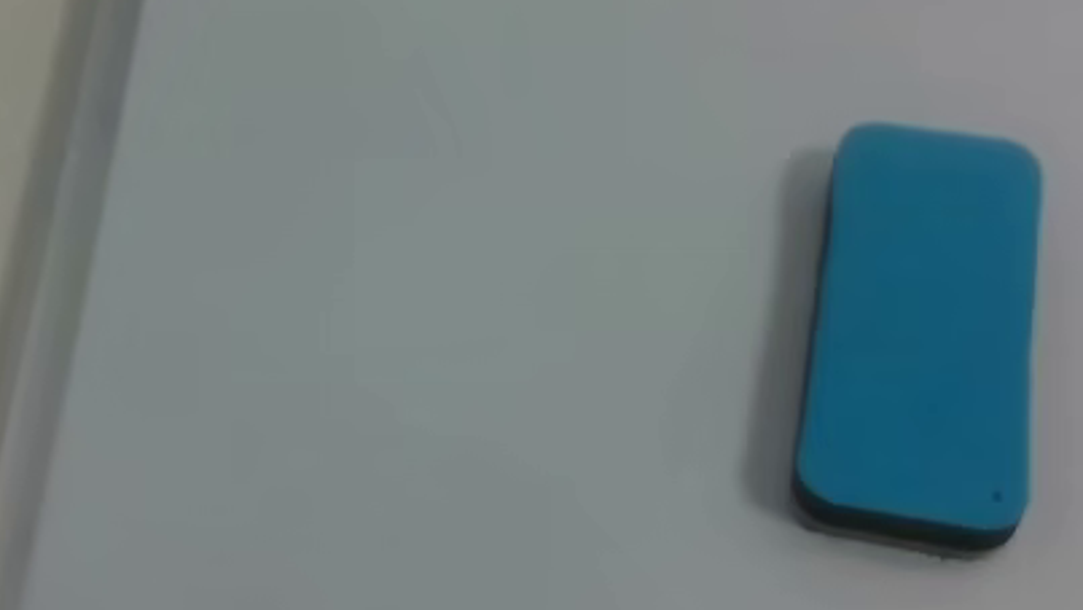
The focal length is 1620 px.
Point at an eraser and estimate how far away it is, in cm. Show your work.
Pixel: (920, 331)
Endpoints: (903, 542), (953, 131)
Apparent size = sqrt((953 - 903)^2 + (542 - 131)^2) = 414 px
Actual size: about 10.7 cm
Depth = focal length * actual size / apparent size = 1620 * 10.7 / 414 = 41.9 cm
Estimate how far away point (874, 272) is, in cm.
40.4
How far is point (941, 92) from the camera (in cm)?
43.2
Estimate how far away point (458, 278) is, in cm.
42.4
